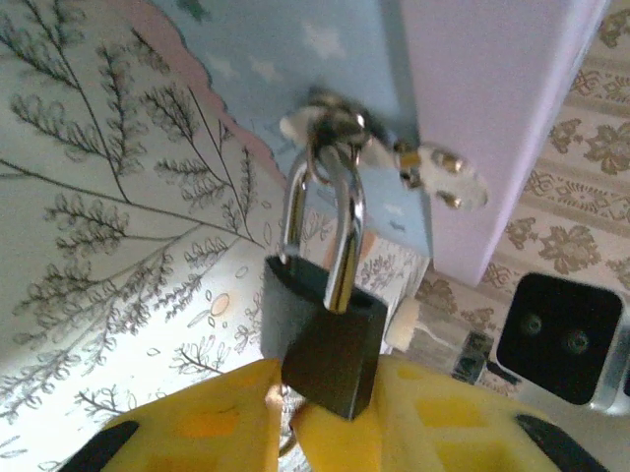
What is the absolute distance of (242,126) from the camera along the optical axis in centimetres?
10.3

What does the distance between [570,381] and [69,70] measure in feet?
0.549

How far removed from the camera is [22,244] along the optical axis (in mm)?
72

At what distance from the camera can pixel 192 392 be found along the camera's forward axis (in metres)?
0.072

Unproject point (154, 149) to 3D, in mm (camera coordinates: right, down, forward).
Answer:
(-38, -20, 89)

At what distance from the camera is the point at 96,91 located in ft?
0.239

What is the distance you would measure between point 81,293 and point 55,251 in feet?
0.044

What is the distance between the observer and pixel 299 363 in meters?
0.083

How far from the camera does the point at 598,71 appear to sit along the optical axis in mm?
495

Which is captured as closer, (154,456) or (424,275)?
(154,456)

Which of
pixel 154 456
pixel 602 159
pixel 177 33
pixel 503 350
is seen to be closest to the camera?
pixel 154 456

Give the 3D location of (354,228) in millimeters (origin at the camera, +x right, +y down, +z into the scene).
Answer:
(6, -1, 65)

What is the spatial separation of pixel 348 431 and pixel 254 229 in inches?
2.91

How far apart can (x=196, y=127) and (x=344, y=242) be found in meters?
0.055

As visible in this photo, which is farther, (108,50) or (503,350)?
(503,350)

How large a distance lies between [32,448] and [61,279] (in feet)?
0.150

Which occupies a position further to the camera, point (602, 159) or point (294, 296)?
point (602, 159)

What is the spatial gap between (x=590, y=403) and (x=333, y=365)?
0.102 m

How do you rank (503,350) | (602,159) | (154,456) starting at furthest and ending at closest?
(602,159), (503,350), (154,456)

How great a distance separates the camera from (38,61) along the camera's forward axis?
0.063 meters

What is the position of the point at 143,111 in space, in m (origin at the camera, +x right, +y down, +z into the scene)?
(-0.038, -0.027, 0.083)

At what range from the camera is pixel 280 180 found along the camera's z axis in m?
0.135

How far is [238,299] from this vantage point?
0.479 feet
